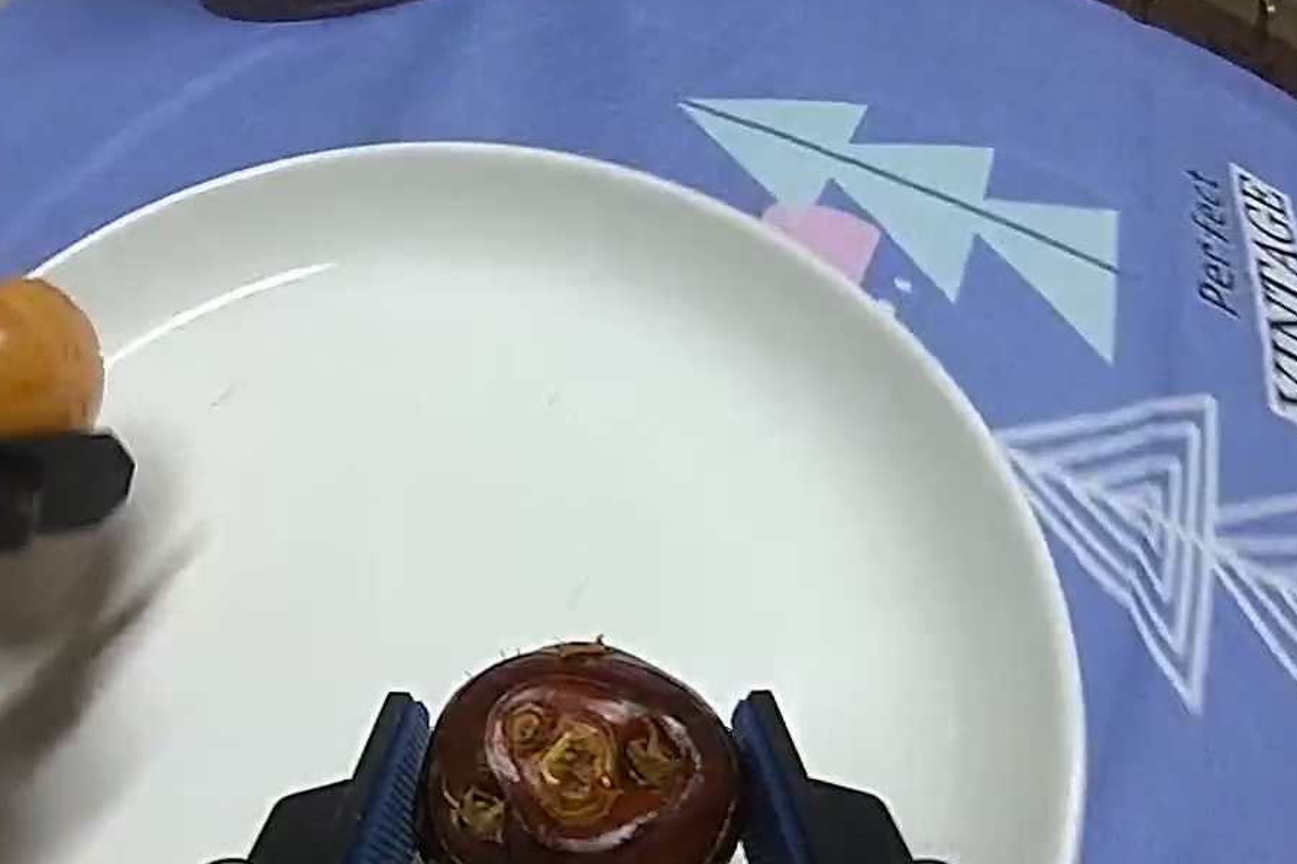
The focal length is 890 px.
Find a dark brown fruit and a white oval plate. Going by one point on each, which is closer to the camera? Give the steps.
Dark brown fruit: pixel (576, 783), depth ~ 10.1 cm
White oval plate: pixel (440, 411), depth ~ 20.0 cm
Compare the depths: 10.1 < 20.0
Closer to the camera: dark brown fruit
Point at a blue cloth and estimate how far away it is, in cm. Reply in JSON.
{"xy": [1293, 653], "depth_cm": 17.0}
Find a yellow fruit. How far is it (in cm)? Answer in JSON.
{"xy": [6, 365], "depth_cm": 12.2}
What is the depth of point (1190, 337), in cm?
23.4
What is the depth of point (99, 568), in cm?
17.6
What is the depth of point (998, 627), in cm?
14.5
